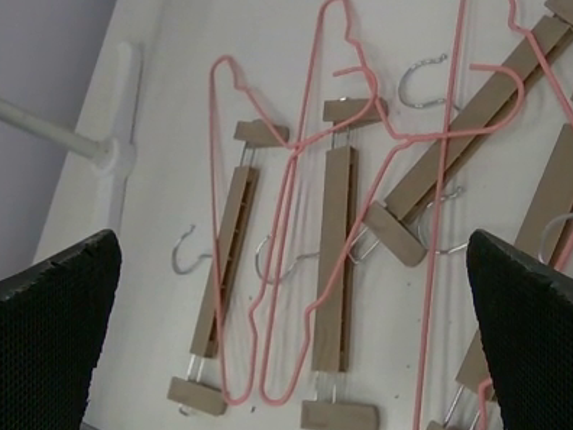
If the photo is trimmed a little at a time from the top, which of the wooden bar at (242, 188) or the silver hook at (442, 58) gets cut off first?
the silver hook
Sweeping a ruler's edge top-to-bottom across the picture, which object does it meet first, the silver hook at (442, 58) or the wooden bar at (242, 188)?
the silver hook
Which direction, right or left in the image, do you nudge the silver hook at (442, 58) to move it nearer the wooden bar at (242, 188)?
left
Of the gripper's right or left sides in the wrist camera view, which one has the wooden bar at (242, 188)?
left
